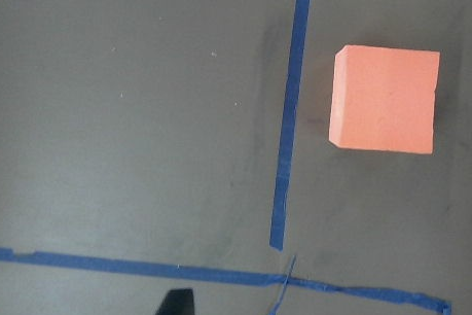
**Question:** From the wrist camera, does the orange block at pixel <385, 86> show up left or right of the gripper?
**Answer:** Right.

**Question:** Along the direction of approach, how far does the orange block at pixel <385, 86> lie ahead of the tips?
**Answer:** 137 millimeters.

